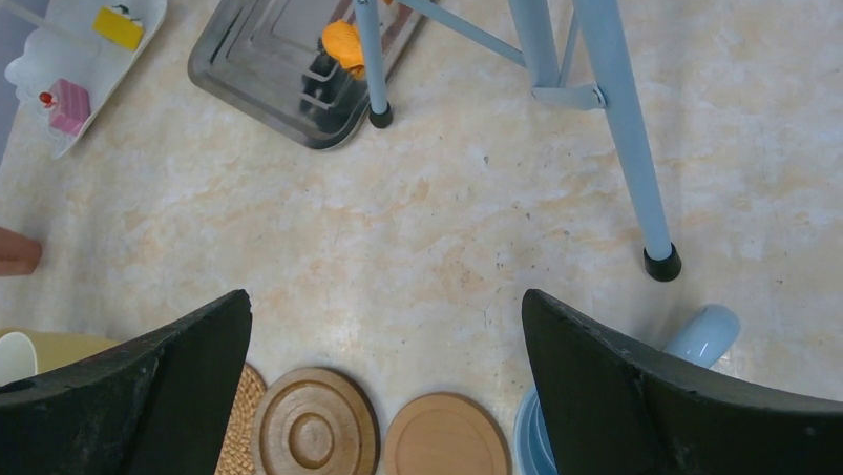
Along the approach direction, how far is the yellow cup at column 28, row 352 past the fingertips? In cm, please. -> 9.0 centimeters
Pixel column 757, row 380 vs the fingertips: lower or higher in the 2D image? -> lower
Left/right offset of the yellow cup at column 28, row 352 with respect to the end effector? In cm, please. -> left: 30.9 centimeters
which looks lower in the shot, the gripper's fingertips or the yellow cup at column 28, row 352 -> the yellow cup at column 28, row 352
